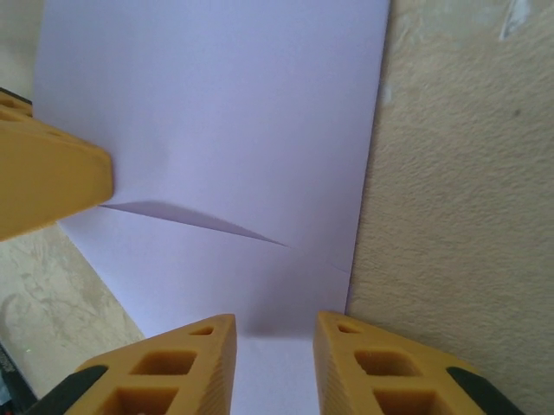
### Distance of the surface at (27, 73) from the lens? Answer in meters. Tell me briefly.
Roughly 0.168 meters from the viewpoint.

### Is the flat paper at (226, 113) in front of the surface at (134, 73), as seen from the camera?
yep

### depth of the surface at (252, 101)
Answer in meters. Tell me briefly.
0.089 meters, roughly.

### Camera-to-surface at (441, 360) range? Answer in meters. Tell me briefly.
Roughly 0.065 meters from the viewpoint.

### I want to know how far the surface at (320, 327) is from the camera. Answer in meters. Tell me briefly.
Roughly 0.084 meters.

